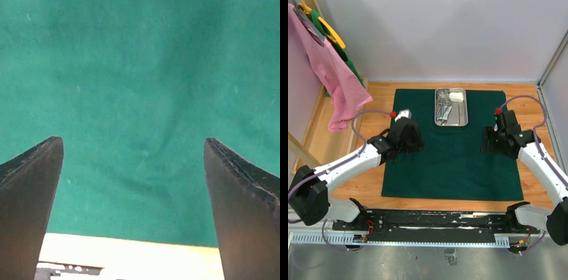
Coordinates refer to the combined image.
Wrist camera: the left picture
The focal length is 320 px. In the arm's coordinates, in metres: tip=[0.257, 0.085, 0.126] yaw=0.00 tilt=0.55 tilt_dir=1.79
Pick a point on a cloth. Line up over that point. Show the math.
Cloth: pixel (131, 35)
Where the gripper would land: (155, 86)
Gap right in the image ~ -0.019 m
Gap up in the image ~ 0.040 m
Image right, in the arm's axes = (cos(yaw), sin(yaw)) = (cos(0.00), sin(0.00)) = (1.000, 0.000)
Image up, in the arm's axes = (-sin(yaw), cos(yaw)) = (0.000, 1.000)
Move = gap right * image right + gap up * image up = -0.019 * (1.000, 0.000) + 0.040 * (0.000, 1.000) = (-0.019, 0.040) m
New position = tip + move = (0.257, 0.085) + (-0.019, 0.040) = (0.238, 0.125) m
Length of the move = sqrt((-0.019)**2 + 0.040**2) = 0.044 m
Lined up before the move (within 0.02 m)? 0.044 >= 0.02, so no
